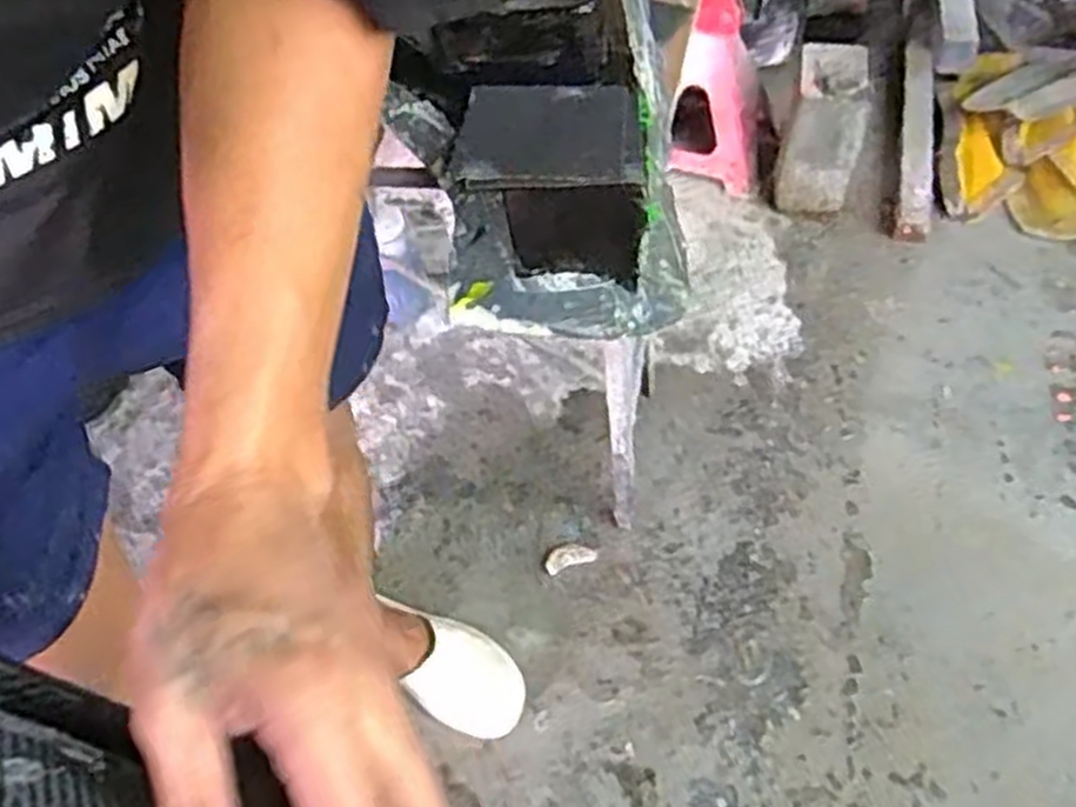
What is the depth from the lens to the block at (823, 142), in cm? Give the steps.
Edge pixels: (845, 44), (805, 217)
Real size across the view: about 29.1 cm
Apparent size = sqrt((845 - 805)^2 + (217 - 44)^2) = 178 px
Focal length: about 940 px
Depth = focal length * real size / apparent size = 940 * 29.1 / 178 = 153.7 cm
